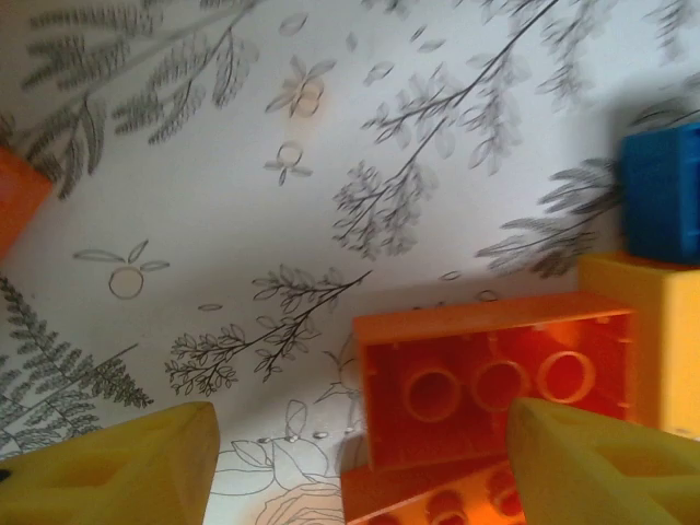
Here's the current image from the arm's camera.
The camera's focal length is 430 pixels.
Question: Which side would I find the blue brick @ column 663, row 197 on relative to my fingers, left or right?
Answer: Right

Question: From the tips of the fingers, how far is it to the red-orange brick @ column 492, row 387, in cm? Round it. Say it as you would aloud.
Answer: Three centimetres

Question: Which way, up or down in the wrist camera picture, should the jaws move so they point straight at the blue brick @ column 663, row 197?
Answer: Up

